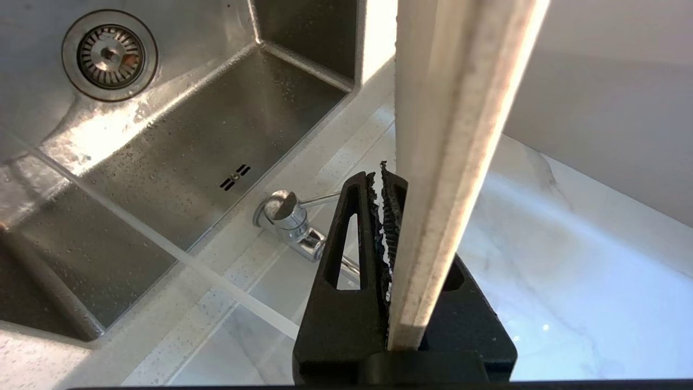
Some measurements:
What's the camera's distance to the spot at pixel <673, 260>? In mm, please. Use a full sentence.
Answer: The spot at pixel <673, 260> is at a depth of 569 millimeters.
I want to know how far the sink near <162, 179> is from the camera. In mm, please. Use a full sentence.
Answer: The distance between the lens and the sink near <162, 179> is 490 millimeters.
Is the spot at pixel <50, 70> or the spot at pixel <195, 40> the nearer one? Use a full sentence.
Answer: Out of the spot at pixel <50, 70> and the spot at pixel <195, 40>, closest to the camera is the spot at pixel <50, 70>.
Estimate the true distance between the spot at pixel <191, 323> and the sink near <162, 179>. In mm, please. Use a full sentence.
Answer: A straight line from the spot at pixel <191, 323> to the sink near <162, 179> would be 205 millimeters long.
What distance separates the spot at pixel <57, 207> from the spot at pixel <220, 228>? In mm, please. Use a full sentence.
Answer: Between the spot at pixel <57, 207> and the spot at pixel <220, 228>, the distance is 217 millimeters.
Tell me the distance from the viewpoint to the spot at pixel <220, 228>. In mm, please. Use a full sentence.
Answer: The distance from the camera to the spot at pixel <220, 228> is 464 millimeters.
